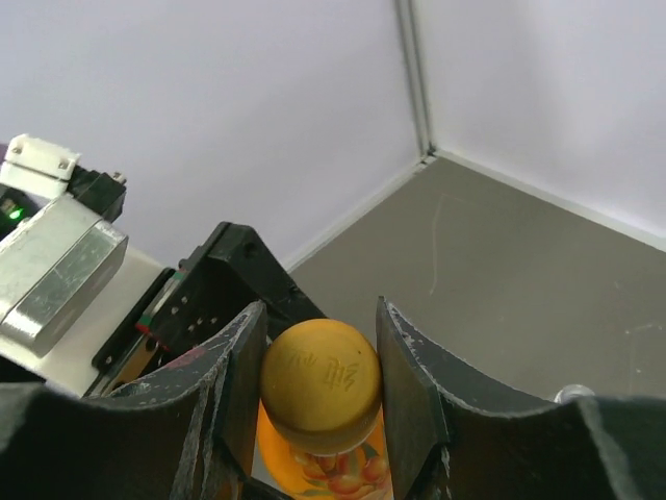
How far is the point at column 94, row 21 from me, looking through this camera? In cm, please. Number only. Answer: 49.9
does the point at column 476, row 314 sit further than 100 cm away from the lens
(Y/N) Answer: N.
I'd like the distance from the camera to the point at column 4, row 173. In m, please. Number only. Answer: 0.126
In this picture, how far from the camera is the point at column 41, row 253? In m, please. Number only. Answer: 0.115
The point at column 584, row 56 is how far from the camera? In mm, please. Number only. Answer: 552
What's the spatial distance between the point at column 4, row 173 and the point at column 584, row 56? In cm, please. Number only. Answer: 66.4
